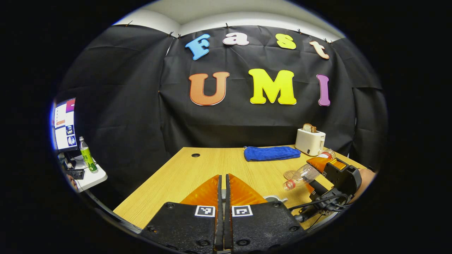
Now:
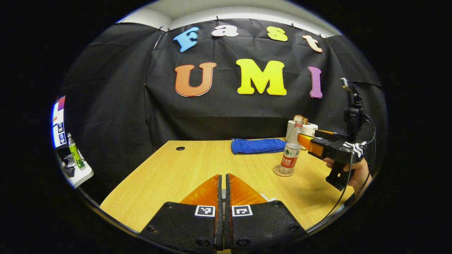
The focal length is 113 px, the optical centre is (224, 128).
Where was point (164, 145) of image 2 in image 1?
[179, 152]
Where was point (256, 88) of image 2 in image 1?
[268, 98]
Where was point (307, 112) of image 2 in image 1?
[316, 120]
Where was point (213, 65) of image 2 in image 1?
[227, 75]
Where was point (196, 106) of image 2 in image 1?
[210, 114]
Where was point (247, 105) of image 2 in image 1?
[259, 114]
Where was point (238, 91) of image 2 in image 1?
[251, 100]
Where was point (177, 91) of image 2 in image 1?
[192, 100]
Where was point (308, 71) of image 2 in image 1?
[316, 79]
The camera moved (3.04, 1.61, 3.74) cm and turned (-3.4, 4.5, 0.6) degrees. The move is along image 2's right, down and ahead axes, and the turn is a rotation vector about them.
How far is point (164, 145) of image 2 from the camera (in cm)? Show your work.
Same point in image 1: (179, 152)
Lens distortion: too large to triangulate
Estimated depth ≈ 61.9 cm
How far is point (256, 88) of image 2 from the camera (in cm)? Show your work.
Same point in image 1: (268, 98)
Lens distortion: too large to triangulate
Estimated depth ≈ 66.3 cm
